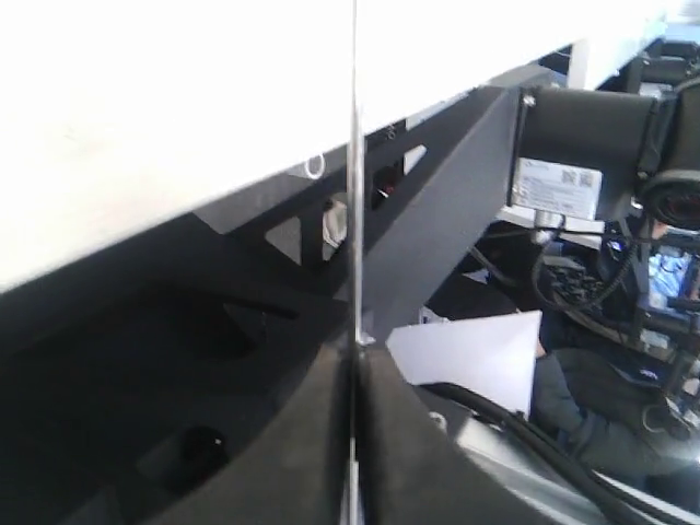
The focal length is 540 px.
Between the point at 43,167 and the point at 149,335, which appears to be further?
the point at 149,335

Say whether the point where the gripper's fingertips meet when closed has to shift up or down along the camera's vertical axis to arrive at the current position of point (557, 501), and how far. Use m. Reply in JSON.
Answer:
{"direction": "down", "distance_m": 0.062}

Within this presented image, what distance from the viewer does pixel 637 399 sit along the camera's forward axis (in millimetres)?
1406

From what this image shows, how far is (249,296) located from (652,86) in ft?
4.095

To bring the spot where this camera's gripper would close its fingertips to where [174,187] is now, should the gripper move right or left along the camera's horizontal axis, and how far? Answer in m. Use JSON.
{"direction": "left", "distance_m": 0.057}

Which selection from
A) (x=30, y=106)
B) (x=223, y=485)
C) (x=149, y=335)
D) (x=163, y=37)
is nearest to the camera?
(x=223, y=485)

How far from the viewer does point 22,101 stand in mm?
128

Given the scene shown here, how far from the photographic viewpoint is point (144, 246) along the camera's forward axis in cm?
39.7

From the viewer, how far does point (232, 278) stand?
346 millimetres

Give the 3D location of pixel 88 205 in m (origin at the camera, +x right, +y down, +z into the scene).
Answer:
(-0.070, -0.009, 0.147)

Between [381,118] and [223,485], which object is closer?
[223,485]

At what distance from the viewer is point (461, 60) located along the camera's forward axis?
0.355 m

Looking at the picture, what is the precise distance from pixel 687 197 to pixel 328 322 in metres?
0.267

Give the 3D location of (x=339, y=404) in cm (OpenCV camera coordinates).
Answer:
(-0.1, 2.8, 9.1)

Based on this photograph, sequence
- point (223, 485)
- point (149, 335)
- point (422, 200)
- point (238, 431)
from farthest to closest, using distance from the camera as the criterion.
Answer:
1. point (422, 200)
2. point (149, 335)
3. point (238, 431)
4. point (223, 485)

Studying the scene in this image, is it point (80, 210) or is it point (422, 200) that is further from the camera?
point (422, 200)

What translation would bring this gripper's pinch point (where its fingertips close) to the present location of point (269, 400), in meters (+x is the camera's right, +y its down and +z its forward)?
(-0.032, 0.031, 0.088)

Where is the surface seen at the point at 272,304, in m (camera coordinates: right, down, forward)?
(-0.041, 0.036, 0.291)

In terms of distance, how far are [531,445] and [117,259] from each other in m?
0.293

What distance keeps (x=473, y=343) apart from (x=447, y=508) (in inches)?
9.07

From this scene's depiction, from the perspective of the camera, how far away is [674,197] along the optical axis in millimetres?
366

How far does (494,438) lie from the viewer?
217 mm

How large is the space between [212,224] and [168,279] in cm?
9.4

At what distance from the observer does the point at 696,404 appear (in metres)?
1.393

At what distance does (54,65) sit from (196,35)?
4.7cm

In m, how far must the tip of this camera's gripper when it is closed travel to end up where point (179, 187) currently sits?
0.090

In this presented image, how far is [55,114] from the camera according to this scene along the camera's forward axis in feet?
0.442
